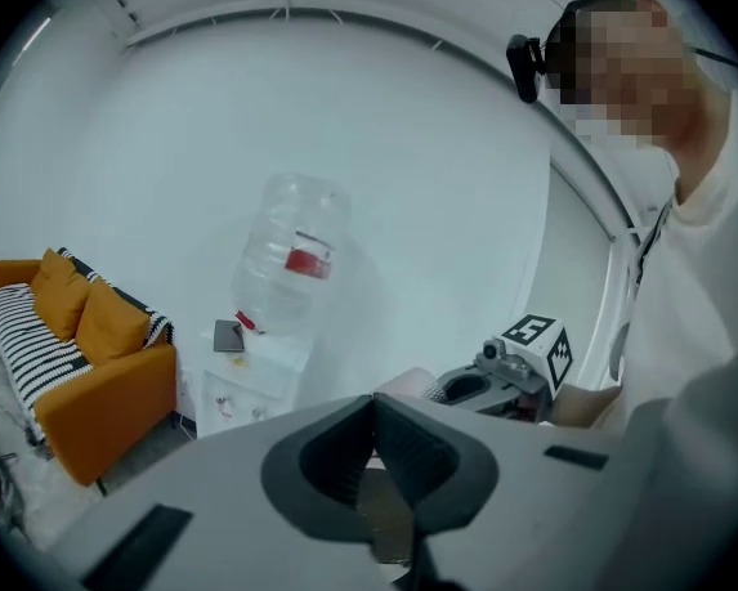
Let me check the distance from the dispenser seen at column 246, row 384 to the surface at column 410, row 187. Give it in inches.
36.8 in
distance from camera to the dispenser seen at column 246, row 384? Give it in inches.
17.5 in
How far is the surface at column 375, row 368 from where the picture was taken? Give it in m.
0.823 m
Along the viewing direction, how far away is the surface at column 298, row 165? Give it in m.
0.713 m
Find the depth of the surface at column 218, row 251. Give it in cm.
70.5 cm
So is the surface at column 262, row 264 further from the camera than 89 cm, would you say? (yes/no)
No
